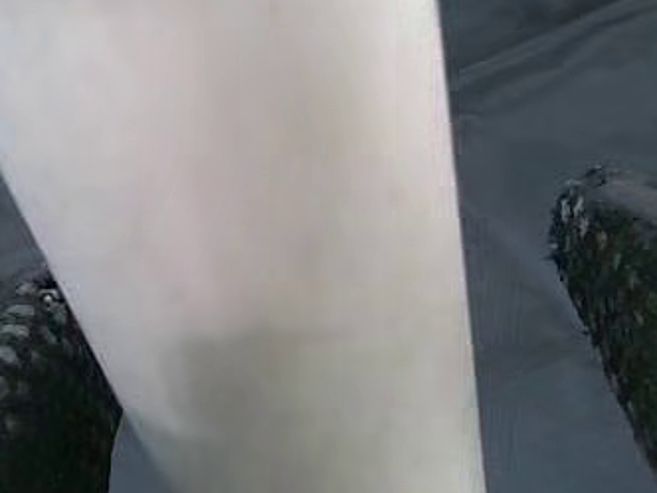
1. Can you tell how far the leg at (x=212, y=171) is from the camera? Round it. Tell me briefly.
Looks like 6 cm.
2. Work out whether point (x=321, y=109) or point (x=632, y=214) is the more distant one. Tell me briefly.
That's point (x=632, y=214).
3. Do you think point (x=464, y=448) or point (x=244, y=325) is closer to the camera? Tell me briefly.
Point (x=244, y=325) is nearer the lens.
